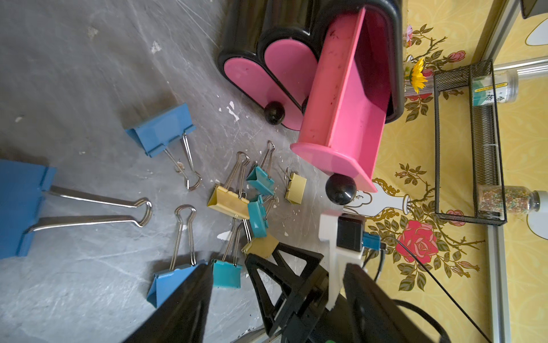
### Does a 90 mm forward stroke of the gripper leave the fingertips short of the gold binder clip near (229, 203)? Yes or no?
yes

### From the camera's viewpoint, is the gripper to the left of the blue clip near (259, 180)? Yes or no?
no

### Tell me if the fingertips are on the left or right side of the gold binder clip near (229, 203) as seen in the image.
right

